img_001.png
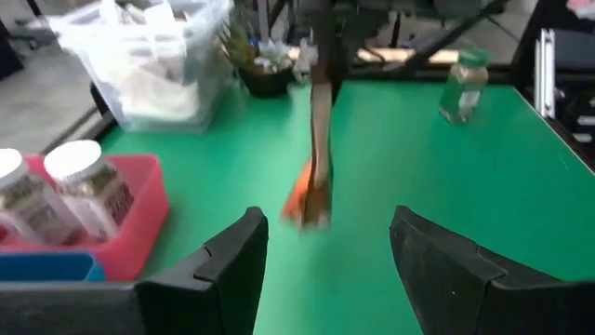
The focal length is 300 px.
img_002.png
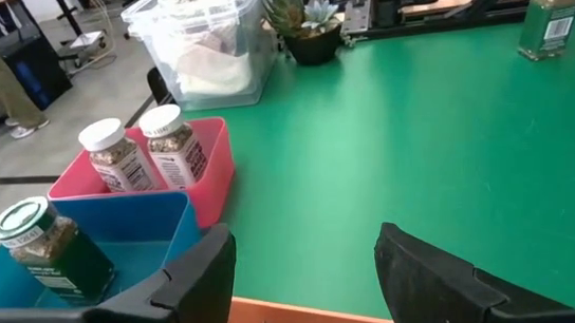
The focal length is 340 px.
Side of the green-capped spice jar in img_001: right.
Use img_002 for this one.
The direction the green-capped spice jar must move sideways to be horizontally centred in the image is right.
